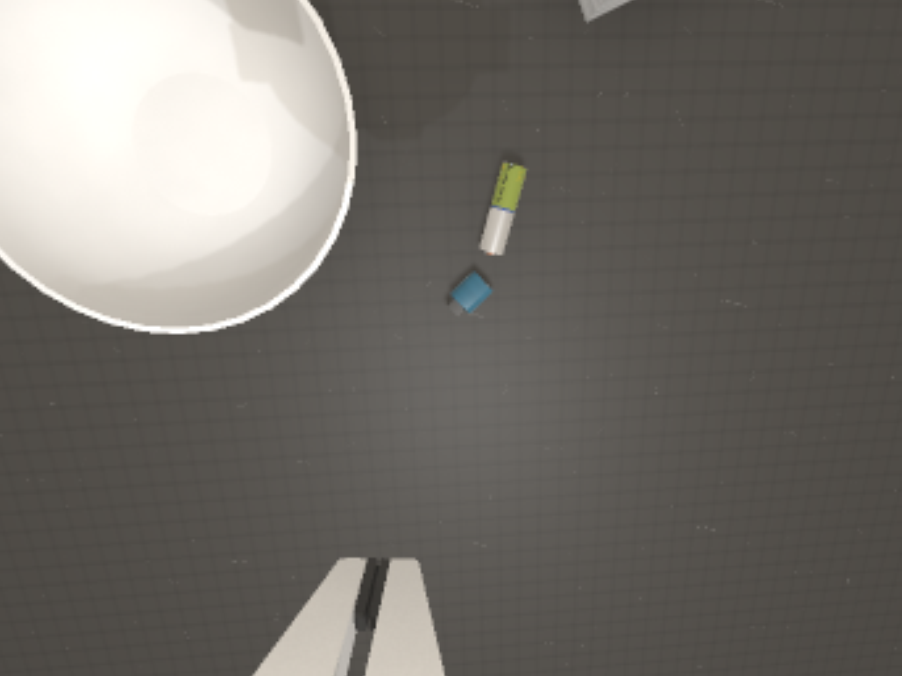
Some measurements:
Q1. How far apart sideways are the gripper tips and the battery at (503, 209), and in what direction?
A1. 0.038 meters to the right

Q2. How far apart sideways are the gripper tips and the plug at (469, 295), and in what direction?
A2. 0.018 meters to the right

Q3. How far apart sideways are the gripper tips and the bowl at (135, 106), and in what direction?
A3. 0.158 meters to the left

